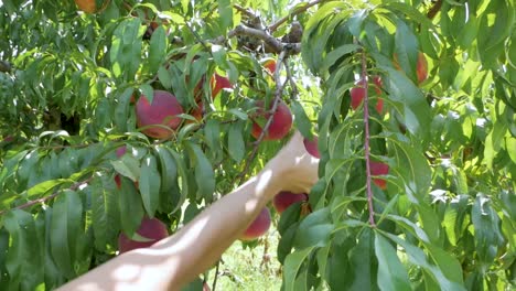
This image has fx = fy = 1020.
the ripe peach near <144, 232> ↔ the green leaf near <66, 230> distance (m):
0.2
the surface at <218, 97> ↔ the surface at <365, 240> distance (m):
0.8
the surface at <49, 187> ↔ the surface at <390, 247> distance (m):
0.6
